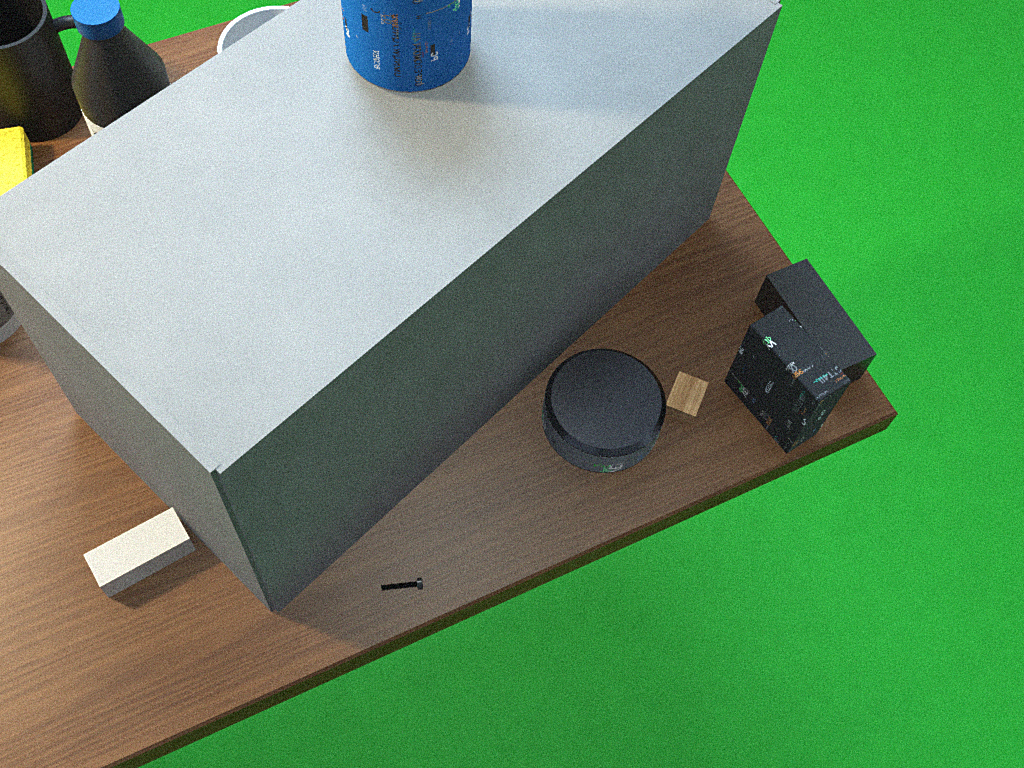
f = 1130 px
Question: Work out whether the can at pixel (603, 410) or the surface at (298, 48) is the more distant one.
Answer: Of the can at pixel (603, 410) and the surface at (298, 48), the more remote from the camera is the can at pixel (603, 410).

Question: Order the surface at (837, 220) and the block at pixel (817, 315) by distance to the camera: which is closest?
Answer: Weighing the surface at (837, 220) against the block at pixel (817, 315) for camera distance, the nearer is the block at pixel (817, 315).

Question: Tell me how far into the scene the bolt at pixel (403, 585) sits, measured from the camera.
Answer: The camera is separated from the bolt at pixel (403, 585) by 0.743m.

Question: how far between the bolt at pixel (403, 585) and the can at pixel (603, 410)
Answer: The Euclidean distance from the bolt at pixel (403, 585) to the can at pixel (603, 410) measures 0.180m.

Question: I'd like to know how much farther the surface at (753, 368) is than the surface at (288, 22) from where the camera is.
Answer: Depth-wise, the surface at (753, 368) exceeds the surface at (288, 22) by 0.108m.

